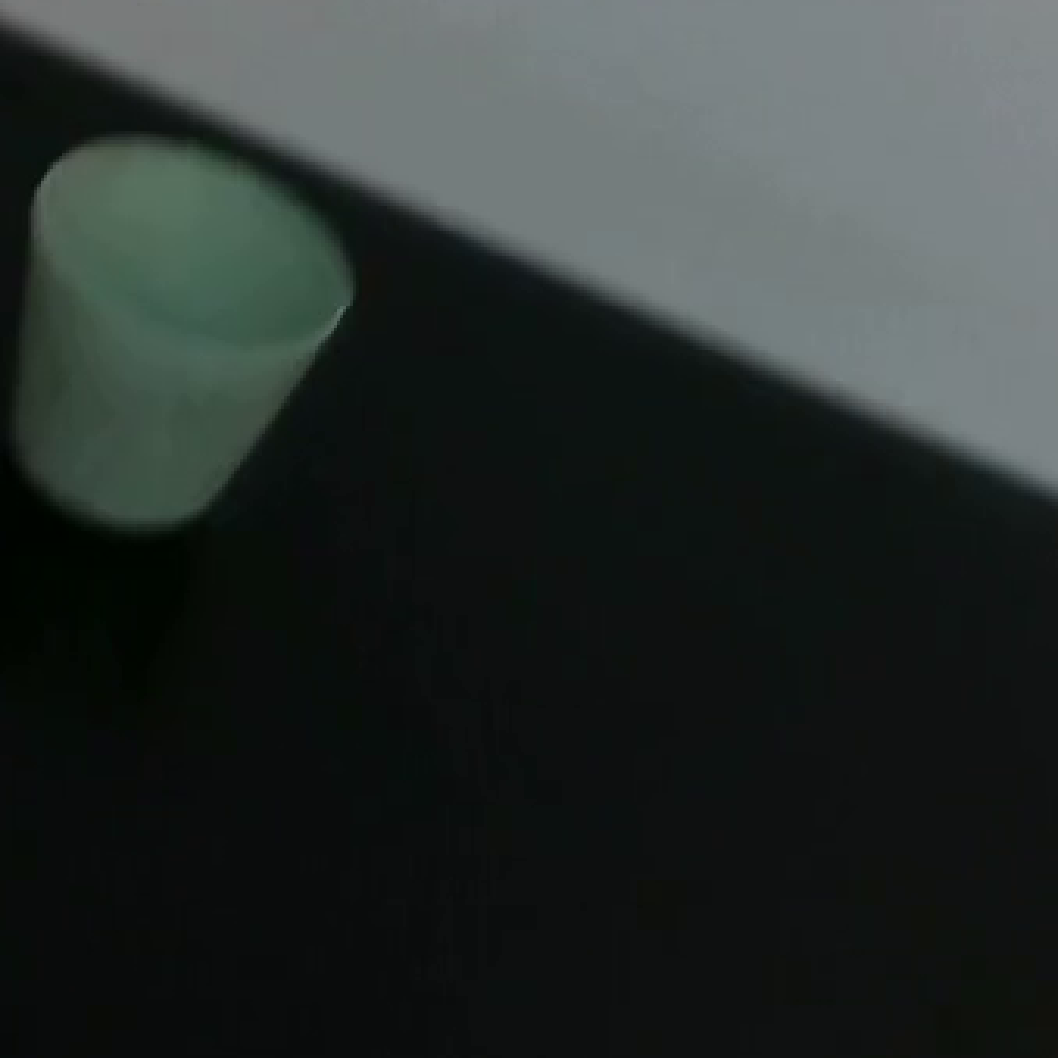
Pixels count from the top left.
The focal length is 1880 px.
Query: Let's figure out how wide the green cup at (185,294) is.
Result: Best guess: 8.2 cm.
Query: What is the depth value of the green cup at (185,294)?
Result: Somewhere near 58.2 cm.
